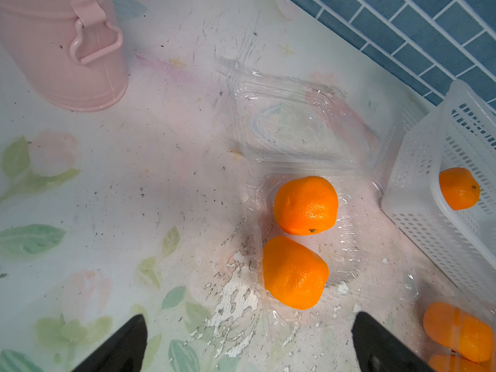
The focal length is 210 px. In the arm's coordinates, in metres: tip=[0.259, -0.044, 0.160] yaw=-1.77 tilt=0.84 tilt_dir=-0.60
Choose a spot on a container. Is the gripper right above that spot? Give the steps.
Container: pixel (58, 32)
Spot straight below the gripper: (193, 283)
Gap right in the picture: about -0.121 m
Gap up in the picture: about 0.169 m
Picture right, in the arm's axes = (cos(yaw), sin(yaw)) = (cos(-1.77), sin(-1.77)) = (-0.198, -0.980)
Picture up, in the arm's axes = (-sin(yaw), cos(yaw)) = (0.980, -0.198)
Move = gap right * picture right + gap up * picture up = -0.121 * (-0.198, -0.980) + 0.169 * (0.980, -0.198) = (0.190, 0.085) m
Target = tip + move = (0.259, -0.044) + (0.190, 0.085) = (0.449, 0.041) m
Distance to move = sqrt(0.190^2 + 0.085^2) = 0.208 m
Lined up (within 0.02 m)? 0.208 >= 0.02, so no
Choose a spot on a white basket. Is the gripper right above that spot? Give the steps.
White basket: pixel (495, 260)
Spot straight below the gripper: (193, 283)
Gap right in the picture: about 0.363 m
Gap up in the picture: about 0.023 m
Picture right, in the arm's axes = (cos(yaw), sin(yaw)) = (cos(-1.77), sin(-1.77)) = (-0.198, -0.980)
Picture up, in the arm's axes = (-sin(yaw), cos(yaw)) = (0.980, -0.198)
Move = gap right * picture right + gap up * picture up = 0.363 * (-0.198, -0.980) + 0.023 * (0.980, -0.198) = (-0.049, -0.360) m
Target = tip + move = (0.259, -0.044) + (-0.049, -0.360) = (0.210, -0.404) m
Distance to move = sqrt((-0.049)^2 + (-0.360)^2) = 0.363 m
Lined up (within 0.02 m)? 0.363 >= 0.02, so no
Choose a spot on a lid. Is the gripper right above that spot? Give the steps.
Lid: pixel (296, 122)
Spot straight below the gripper: (193, 283)
Gap right in the picture: about 0.143 m
Gap up in the picture: about 0.220 m
Picture right, in the arm's axes = (cos(yaw), sin(yaw)) = (cos(-1.77), sin(-1.77)) = (-0.198, -0.980)
Picture up, in the arm's axes = (-sin(yaw), cos(yaw)) = (0.980, -0.198)
Move = gap right * picture right + gap up * picture up = 0.143 * (-0.198, -0.980) + 0.220 * (0.980, -0.198) = (0.187, -0.184) m
Target = tip + move = (0.259, -0.044) + (0.187, -0.184) = (0.446, -0.228) m
Distance to move = sqrt(0.187^2 + (-0.184)^2) = 0.262 m
Lined up (within 0.02 m)? 0.262 >= 0.02, so no
